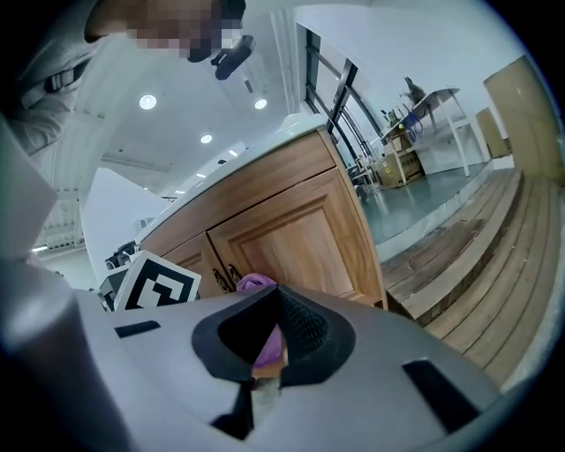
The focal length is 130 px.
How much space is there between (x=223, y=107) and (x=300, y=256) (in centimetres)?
601.5

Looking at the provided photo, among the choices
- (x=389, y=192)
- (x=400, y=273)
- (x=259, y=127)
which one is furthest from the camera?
(x=259, y=127)

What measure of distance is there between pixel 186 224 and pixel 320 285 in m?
0.308

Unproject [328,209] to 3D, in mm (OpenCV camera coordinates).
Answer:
(82, -20, 218)

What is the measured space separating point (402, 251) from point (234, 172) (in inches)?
32.94

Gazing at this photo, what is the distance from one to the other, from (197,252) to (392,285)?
677 millimetres

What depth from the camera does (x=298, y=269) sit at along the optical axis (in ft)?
0.796

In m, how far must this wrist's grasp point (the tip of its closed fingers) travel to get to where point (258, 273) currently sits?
0.161

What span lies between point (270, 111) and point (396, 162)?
5.723 meters

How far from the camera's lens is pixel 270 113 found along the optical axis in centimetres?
500.2

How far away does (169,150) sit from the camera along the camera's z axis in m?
4.047

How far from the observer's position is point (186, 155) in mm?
4738

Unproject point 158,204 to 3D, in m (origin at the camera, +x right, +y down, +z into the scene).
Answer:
(-4.089, -0.573, 3.531)

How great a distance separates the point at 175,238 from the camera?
26.8cm

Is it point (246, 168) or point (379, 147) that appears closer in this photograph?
point (246, 168)

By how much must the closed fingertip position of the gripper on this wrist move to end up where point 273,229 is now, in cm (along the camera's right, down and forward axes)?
(-0.6, -3.9, 13.2)

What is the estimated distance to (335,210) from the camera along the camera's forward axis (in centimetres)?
21.3

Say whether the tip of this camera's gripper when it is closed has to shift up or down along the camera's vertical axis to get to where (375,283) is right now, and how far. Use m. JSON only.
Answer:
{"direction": "down", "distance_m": 0.069}

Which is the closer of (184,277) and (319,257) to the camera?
(184,277)

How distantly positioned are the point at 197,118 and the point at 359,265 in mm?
6116

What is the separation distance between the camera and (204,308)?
6.4 centimetres

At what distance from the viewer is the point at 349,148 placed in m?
3.772

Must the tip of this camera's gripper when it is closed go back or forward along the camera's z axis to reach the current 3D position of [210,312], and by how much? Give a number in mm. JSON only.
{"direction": "back", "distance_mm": 45}

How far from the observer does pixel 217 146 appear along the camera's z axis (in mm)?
5311

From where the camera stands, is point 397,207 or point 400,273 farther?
point 397,207

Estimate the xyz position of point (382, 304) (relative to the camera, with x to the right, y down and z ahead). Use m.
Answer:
(0.221, 0.179, 0.218)

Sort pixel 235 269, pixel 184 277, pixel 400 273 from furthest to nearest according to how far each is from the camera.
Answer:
pixel 400 273 → pixel 235 269 → pixel 184 277
